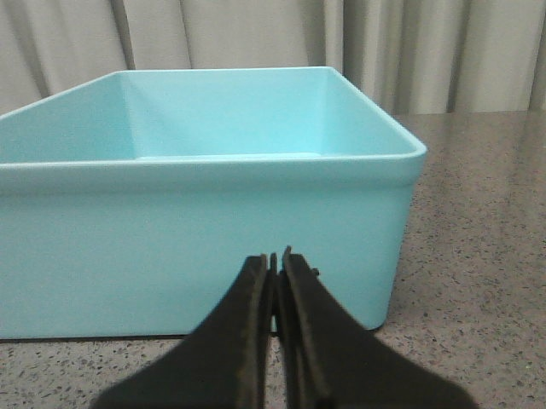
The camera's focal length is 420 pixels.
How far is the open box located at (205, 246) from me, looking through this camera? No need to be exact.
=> I'd estimate 19 cm.
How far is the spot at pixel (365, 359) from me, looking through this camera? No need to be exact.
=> I'd estimate 7 cm.
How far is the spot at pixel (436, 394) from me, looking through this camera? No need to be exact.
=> I'd estimate 6 cm.
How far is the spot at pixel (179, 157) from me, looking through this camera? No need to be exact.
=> I'd estimate 49 cm.
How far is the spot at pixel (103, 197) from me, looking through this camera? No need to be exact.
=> I'd estimate 18 cm.
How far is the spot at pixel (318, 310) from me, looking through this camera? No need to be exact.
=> I'd estimate 9 cm.
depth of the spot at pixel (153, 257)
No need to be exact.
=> About 20 cm.
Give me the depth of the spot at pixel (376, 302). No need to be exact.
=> The depth is 21 cm.
